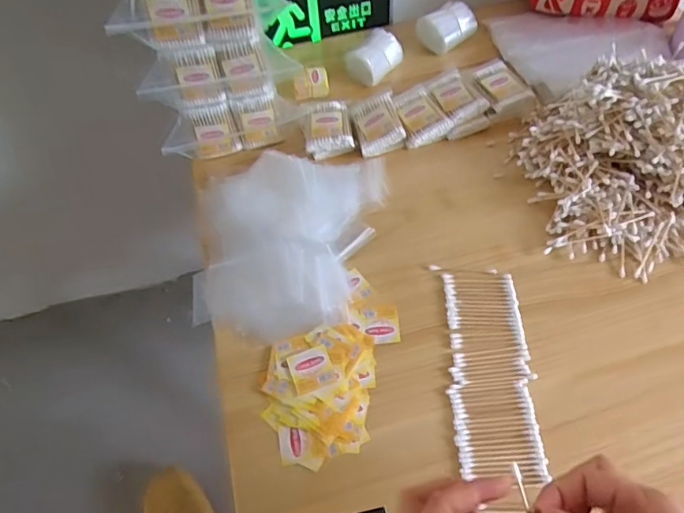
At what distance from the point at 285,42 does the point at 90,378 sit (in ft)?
2.421

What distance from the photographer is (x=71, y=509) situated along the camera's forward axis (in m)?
1.078

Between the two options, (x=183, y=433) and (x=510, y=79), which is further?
(x=183, y=433)

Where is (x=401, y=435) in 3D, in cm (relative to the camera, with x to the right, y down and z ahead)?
(5.4, 15.9, 47.7)

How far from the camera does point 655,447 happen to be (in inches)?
17.54

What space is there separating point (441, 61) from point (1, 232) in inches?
44.18

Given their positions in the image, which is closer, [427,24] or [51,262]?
[427,24]

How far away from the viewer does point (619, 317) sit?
0.514 meters

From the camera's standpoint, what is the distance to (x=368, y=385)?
503 millimetres

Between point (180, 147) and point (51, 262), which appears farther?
point (51, 262)

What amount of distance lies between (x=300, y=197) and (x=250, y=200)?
5.7cm

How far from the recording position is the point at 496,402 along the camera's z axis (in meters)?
0.479

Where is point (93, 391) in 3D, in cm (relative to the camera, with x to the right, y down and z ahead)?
(-47.6, 25.8, 104.9)

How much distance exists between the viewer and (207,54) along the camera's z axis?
0.598 meters

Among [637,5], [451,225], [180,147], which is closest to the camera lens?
[451,225]

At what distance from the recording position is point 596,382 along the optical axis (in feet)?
1.586

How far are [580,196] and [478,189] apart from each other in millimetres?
113

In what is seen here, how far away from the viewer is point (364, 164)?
64.4cm

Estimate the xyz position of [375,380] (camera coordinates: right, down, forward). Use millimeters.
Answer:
(32, 117, 507)

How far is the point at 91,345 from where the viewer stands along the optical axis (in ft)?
3.638

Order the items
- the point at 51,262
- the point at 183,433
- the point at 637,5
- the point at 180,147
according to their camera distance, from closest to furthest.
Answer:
the point at 180,147 < the point at 637,5 < the point at 183,433 < the point at 51,262

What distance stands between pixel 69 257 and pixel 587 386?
1.382 metres

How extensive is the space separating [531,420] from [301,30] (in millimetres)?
638
